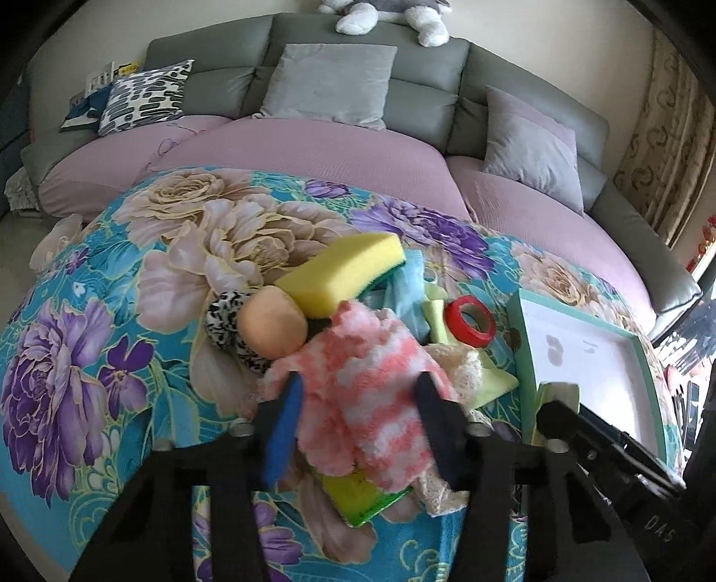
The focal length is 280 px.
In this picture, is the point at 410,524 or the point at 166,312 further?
the point at 166,312

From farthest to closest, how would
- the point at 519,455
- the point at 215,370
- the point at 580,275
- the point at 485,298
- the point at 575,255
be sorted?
the point at 575,255, the point at 580,275, the point at 485,298, the point at 215,370, the point at 519,455

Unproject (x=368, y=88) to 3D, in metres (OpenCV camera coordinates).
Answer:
(0.037, -0.671, 0.644)

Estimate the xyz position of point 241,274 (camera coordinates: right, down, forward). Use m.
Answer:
(-0.110, -0.033, 0.246)

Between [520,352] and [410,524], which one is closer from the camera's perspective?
[410,524]

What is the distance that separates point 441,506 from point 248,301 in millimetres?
182

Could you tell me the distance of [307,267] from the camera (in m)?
0.221

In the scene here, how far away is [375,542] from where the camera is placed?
0.420 feet

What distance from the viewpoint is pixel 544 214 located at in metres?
0.545

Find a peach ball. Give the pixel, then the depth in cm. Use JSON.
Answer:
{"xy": [272, 323], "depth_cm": 17.0}

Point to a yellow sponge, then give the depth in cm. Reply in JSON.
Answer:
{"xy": [345, 273], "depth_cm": 19.4}

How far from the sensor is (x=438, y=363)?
7.40 inches

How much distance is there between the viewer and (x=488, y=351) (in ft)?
0.805

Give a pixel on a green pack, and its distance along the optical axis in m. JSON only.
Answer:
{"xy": [363, 497], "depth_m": 0.132}

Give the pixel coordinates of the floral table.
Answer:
(90, 314)

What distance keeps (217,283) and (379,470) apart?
209mm

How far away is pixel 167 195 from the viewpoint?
0.310m

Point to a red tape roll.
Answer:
(471, 323)

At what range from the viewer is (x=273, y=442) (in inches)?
2.95

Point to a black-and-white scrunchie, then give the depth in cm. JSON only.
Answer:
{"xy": [224, 323], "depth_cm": 17.6}

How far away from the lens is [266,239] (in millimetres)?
285

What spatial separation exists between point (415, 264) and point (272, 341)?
14.6 cm

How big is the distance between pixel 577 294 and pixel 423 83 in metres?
0.883
